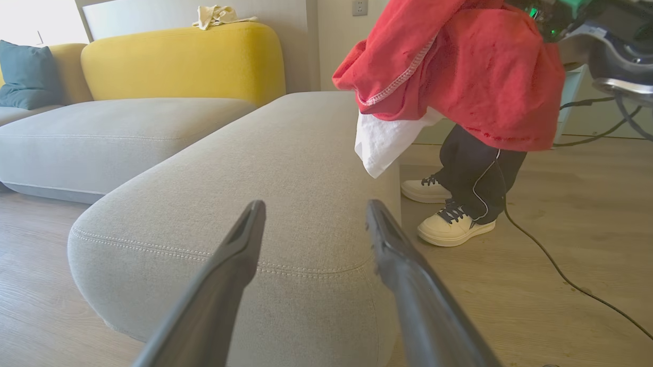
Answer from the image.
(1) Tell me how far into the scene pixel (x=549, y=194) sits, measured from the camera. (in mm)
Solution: 1043 millimetres.
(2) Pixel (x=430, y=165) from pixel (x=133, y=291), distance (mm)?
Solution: 1222 millimetres.
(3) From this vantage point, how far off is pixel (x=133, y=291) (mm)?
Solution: 398 millimetres.
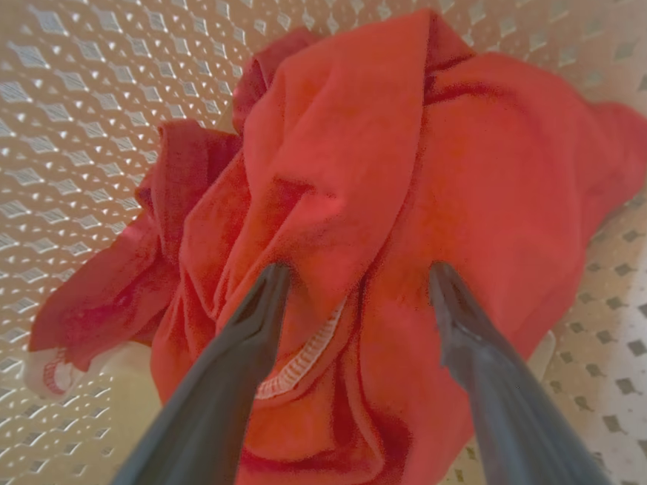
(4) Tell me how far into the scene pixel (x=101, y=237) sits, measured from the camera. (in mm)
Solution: 174 millimetres.
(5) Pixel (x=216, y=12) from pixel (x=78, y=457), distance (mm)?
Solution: 210 millimetres.
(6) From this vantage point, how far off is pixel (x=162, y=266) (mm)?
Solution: 182 millimetres.
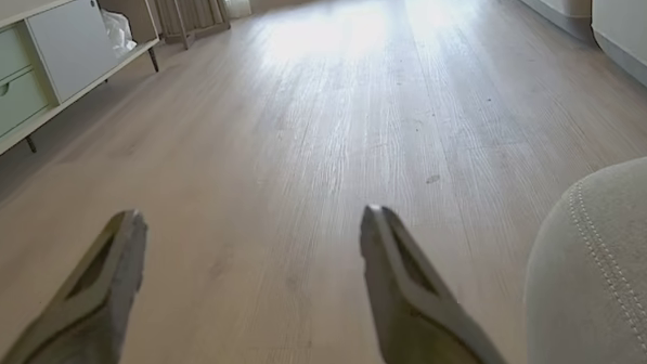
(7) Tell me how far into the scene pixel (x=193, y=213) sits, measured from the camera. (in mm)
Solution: 1243 millimetres.
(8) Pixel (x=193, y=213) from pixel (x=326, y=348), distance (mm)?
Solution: 553 millimetres.
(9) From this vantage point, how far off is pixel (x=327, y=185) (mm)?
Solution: 1231 millimetres.
